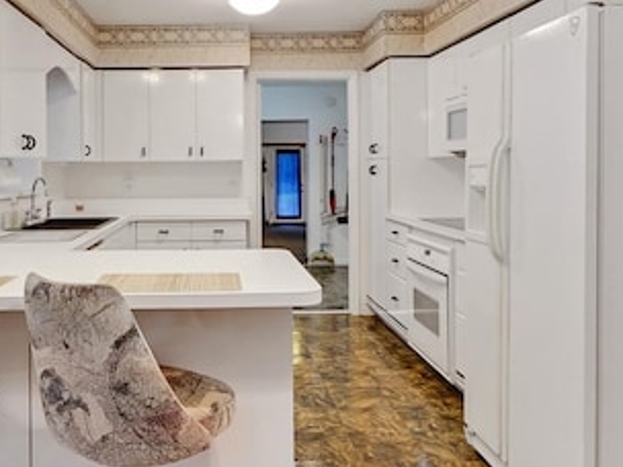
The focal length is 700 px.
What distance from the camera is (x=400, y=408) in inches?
146

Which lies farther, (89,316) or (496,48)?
(496,48)

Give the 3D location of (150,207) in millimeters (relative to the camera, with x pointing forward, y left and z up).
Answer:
(6013, 1404, 219)

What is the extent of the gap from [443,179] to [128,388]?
14.0ft

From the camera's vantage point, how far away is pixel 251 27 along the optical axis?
226 inches

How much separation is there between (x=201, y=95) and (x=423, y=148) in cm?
182

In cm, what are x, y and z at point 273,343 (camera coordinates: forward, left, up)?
(224, 13, -35)

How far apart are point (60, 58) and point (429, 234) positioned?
2533 millimetres

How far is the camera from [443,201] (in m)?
5.53

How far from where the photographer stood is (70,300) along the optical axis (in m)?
1.57

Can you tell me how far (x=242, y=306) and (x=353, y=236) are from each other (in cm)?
408

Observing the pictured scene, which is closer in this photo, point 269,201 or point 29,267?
point 29,267

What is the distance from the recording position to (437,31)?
5215mm

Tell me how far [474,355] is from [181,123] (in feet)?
11.5

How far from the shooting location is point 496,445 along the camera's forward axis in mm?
2839

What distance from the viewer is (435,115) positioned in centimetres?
523

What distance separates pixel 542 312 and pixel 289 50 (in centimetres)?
411

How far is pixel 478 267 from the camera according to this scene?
118 inches

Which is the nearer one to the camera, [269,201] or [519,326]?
[519,326]

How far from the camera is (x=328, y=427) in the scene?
3392 millimetres

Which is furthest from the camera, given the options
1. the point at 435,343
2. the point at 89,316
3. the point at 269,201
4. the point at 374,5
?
the point at 269,201

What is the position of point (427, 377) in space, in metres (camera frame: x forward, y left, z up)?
(4.26, -0.68, -0.86)

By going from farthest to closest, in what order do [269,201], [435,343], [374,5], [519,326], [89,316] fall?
[269,201] → [374,5] → [435,343] → [519,326] → [89,316]
